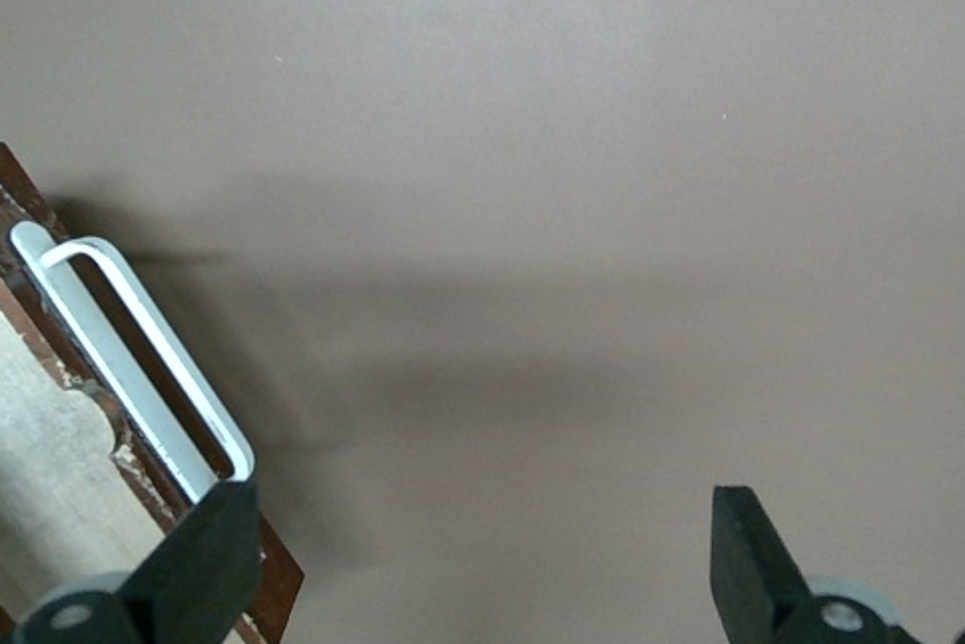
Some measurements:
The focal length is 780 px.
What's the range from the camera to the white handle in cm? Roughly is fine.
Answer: About 41 cm.
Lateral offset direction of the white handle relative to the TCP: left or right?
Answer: Left.
